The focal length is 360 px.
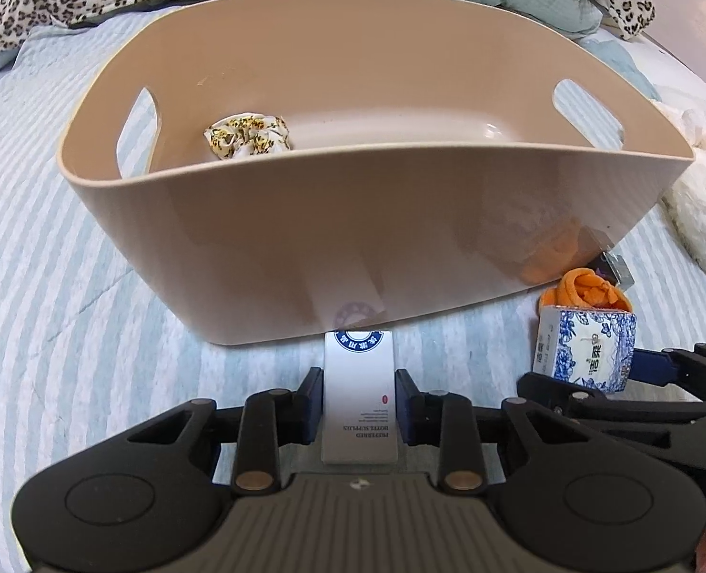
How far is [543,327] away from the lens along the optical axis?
0.16 m

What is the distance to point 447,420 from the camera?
3.28 inches

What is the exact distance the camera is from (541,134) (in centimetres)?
24.9

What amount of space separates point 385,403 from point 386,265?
5.8 cm

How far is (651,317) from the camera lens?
199mm

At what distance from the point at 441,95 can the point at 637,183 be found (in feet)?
0.67

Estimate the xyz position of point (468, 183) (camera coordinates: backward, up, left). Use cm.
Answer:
(-8.8, 2.7, -3.0)

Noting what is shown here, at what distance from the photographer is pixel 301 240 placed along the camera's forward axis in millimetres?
96

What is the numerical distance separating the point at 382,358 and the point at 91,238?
0.647ft

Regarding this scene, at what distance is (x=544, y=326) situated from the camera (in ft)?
0.53

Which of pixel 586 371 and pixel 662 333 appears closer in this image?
pixel 586 371

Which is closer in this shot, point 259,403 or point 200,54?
point 259,403

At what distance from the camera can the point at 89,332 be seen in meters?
0.16

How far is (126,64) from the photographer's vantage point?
0.401 feet

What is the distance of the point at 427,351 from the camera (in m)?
0.17

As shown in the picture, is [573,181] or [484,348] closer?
[573,181]

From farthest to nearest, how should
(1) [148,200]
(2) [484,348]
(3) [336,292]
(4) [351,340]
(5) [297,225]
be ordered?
(2) [484,348]
(4) [351,340]
(3) [336,292]
(5) [297,225]
(1) [148,200]

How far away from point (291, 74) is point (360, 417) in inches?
9.15

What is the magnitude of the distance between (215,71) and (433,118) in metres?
0.18

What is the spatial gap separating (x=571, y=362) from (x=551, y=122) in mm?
201

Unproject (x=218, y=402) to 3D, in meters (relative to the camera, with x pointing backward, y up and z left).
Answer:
(-0.151, -0.053, 0.062)

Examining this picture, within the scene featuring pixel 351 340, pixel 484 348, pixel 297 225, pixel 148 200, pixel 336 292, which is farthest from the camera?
pixel 484 348

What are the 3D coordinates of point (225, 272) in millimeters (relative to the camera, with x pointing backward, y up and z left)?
(-103, 4, 39)
